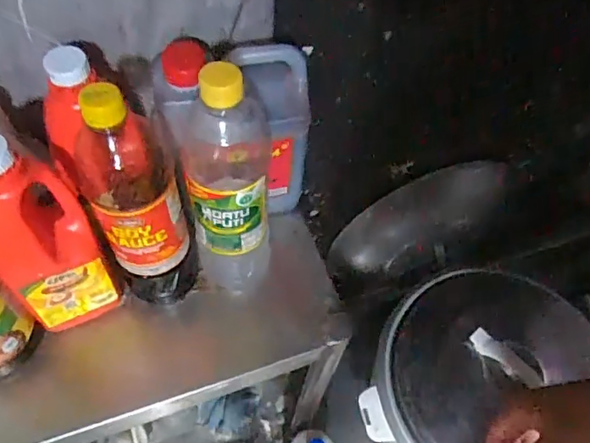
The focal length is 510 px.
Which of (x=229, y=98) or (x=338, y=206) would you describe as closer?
(x=229, y=98)

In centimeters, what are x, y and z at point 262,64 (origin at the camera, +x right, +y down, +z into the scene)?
(-3.0, -14.3, 46.9)

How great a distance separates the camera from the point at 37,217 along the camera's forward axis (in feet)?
1.39

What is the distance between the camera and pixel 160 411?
520 mm

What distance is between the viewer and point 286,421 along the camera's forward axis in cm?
111.4

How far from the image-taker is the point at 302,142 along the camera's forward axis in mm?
528

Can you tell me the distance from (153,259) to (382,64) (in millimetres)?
363

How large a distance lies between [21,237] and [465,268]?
90.5 centimetres

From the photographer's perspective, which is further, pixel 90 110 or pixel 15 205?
pixel 15 205

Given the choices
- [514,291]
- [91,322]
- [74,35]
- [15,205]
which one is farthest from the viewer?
[514,291]

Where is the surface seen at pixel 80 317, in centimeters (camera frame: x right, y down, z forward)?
(-22.9, 10.3, 54.6)

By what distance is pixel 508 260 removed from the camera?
3.705 feet

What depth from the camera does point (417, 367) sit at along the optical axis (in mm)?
952

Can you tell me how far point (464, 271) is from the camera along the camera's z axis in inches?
42.00

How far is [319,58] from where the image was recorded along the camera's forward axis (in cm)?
60.1

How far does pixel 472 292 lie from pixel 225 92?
82.4cm

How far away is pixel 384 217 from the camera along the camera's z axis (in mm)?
983

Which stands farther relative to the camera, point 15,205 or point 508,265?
point 508,265

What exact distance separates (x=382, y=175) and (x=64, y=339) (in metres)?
0.56

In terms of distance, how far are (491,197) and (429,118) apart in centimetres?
29.8

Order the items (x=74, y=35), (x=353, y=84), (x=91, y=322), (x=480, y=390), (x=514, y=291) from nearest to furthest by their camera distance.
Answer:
(x=74, y=35)
(x=91, y=322)
(x=353, y=84)
(x=480, y=390)
(x=514, y=291)

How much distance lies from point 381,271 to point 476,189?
10.39 inches

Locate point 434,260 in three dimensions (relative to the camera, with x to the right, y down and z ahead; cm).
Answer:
(29.4, 8.3, 108.4)
